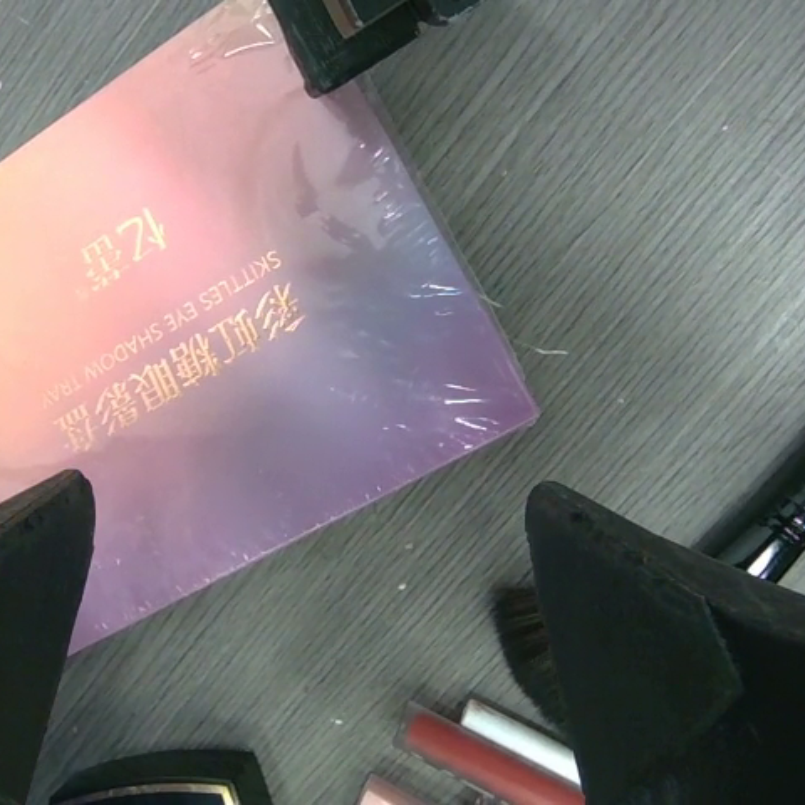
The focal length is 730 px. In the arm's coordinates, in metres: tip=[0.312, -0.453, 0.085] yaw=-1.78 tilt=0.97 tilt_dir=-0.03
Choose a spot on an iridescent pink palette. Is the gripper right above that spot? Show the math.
Iridescent pink palette: at (190, 322)
Going straight down, the gripper lands at: (357, 485)
Error right in the image ≈ -0.048 m
Error up in the image ≈ 0.047 m
Image right, in the arm's axes = (cos(yaw), sin(yaw)) = (cos(-1.78), sin(-1.78)) = (-0.208, -0.978)
Image up, in the arm's axes = (-sin(yaw), cos(yaw)) = (0.978, -0.208)
Move = error right × image right + error up × image up = -0.048 × (-0.208, -0.978) + 0.047 × (0.978, -0.208) = (0.056, 0.037) m
New position = tip + move = (0.312, -0.453) + (0.056, 0.037) = (0.368, -0.416) m
Distance to move = √(0.056² + 0.037²) = 0.067 m
Lined up (within 0.02 m)? 0.067 ≥ 0.02, so no
